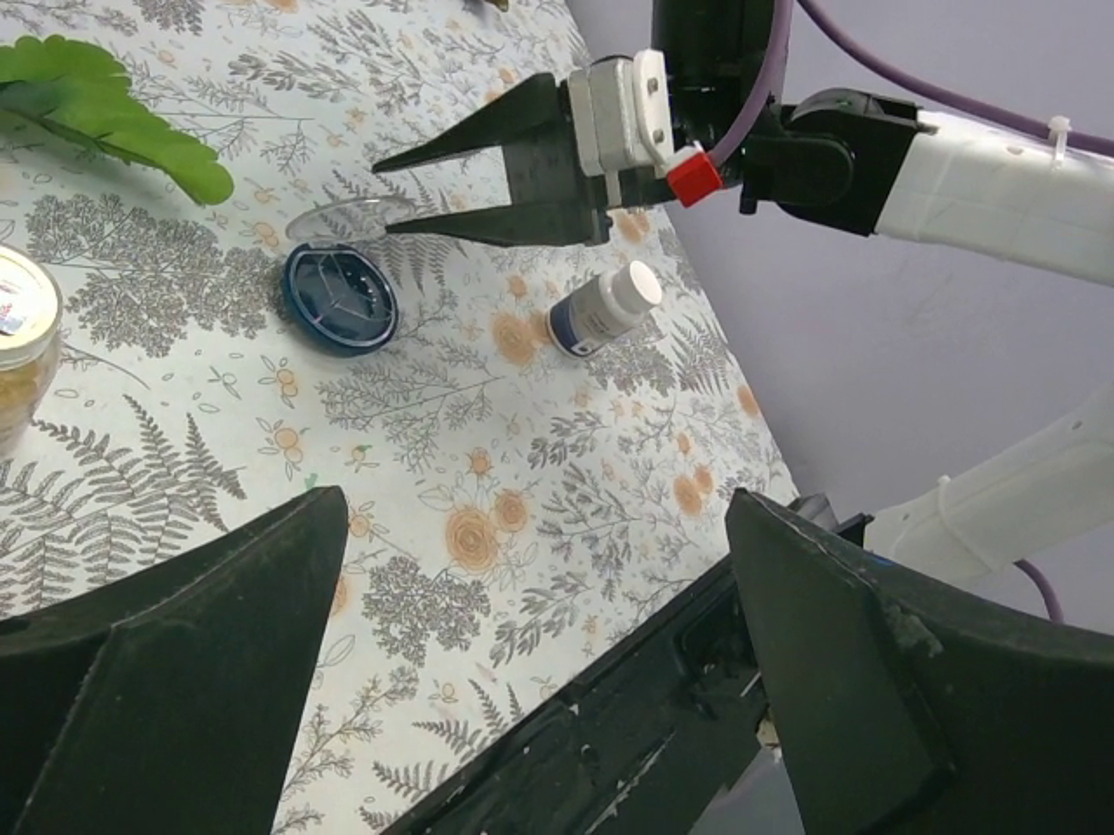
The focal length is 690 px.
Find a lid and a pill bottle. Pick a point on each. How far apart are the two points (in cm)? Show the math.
Lid: pixel (361, 218), depth ≈ 46.1 cm
Pill bottle: pixel (610, 305), depth ≈ 52.1 cm
Difference across the image ≈ 18.1 cm
Depth difference = 52.1 - 46.1 = 6.0 cm
Straight-line distance = √(difference across the image² + depth difference²) = √(18.1² + 6.0²) = 19.1 cm
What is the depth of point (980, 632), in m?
0.073
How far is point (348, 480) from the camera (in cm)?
37.7
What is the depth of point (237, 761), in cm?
9.8
